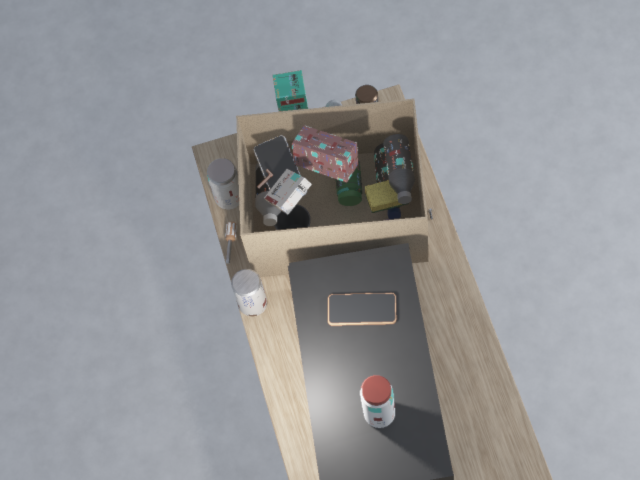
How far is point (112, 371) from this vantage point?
12.819ft

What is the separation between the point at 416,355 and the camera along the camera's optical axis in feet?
8.76

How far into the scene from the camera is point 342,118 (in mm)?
2929

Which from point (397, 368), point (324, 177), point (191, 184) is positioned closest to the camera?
point (397, 368)

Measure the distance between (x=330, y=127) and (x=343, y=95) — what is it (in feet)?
4.34

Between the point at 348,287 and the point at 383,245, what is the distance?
0.519 feet

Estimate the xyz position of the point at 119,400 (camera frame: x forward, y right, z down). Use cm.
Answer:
(386.5, -59.8, 47.9)

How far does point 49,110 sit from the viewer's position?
14.225ft

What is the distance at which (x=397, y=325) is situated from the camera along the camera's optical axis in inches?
106.38

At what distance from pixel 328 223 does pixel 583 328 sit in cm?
116.9

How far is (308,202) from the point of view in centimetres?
303.4

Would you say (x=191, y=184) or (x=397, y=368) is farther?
(x=191, y=184)

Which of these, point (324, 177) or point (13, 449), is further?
point (13, 449)

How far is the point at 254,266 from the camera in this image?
2.91 metres

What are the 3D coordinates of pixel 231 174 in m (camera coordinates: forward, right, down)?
(2.935, -0.201, -0.148)

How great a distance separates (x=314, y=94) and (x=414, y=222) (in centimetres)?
159.2

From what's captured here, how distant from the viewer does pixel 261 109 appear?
4.27 metres

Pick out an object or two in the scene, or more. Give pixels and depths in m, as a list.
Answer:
- jar [377, 401]: 2.477 m
